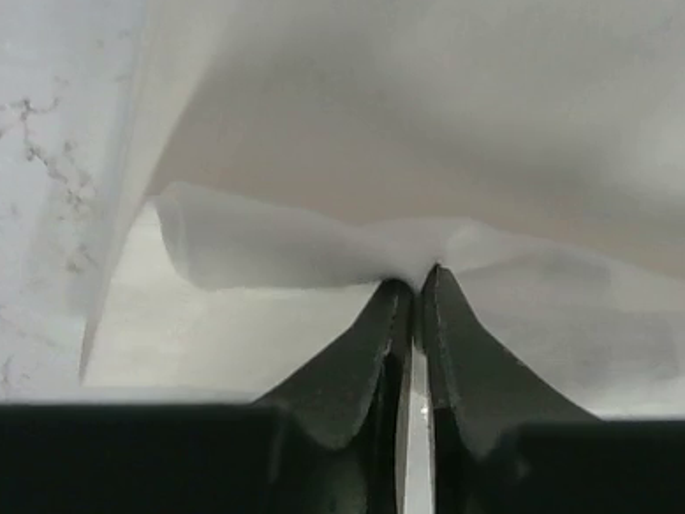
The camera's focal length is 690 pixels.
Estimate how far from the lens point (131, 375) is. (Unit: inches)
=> about 8.8 in
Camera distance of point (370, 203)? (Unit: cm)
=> about 18.5 cm
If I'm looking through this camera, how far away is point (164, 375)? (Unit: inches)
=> about 8.7 in
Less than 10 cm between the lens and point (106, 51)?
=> nope
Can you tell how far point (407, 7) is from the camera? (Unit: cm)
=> about 14.4 cm
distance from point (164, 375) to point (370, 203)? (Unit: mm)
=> about 87 mm
